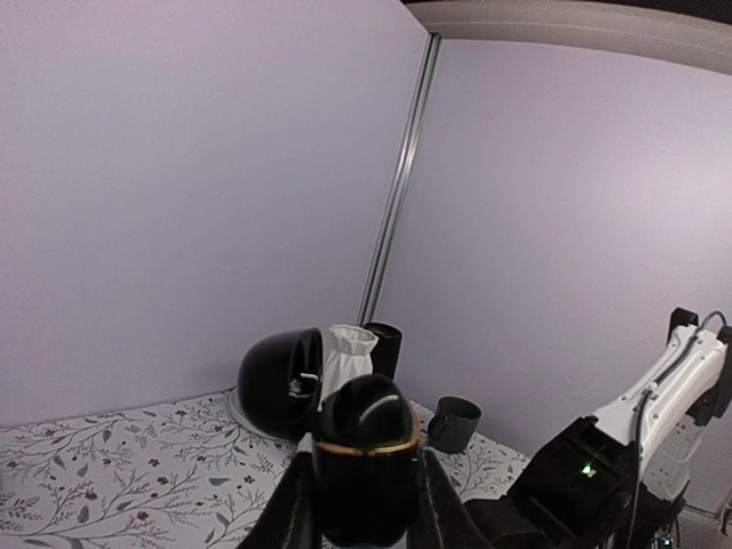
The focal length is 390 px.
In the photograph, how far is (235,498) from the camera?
0.449 meters

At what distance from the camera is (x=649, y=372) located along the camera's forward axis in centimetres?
27.7

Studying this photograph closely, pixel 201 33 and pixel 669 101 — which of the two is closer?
pixel 201 33

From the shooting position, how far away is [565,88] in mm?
739

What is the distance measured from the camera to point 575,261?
0.738 metres

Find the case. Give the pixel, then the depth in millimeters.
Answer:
(364, 480), 69 millimeters

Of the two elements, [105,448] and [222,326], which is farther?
[222,326]

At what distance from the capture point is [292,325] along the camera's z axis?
32.92 inches

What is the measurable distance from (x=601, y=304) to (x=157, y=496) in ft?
2.782

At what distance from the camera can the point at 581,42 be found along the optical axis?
0.741 m

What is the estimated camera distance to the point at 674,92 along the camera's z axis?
59.0 cm

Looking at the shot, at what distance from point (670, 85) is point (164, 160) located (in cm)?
99.2

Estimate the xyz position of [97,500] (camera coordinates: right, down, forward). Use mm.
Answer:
(-329, 287, 349)

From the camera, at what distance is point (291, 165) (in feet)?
2.338

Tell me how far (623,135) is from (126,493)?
3.514ft

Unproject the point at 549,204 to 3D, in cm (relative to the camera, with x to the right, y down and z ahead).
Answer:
(40.5, -14.2, 77.1)

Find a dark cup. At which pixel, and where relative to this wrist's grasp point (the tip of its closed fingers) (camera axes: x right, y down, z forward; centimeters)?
[455, 421], offset (17.3, 23.1, 58.2)

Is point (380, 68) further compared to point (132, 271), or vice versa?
point (380, 68)

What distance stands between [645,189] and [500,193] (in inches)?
13.03
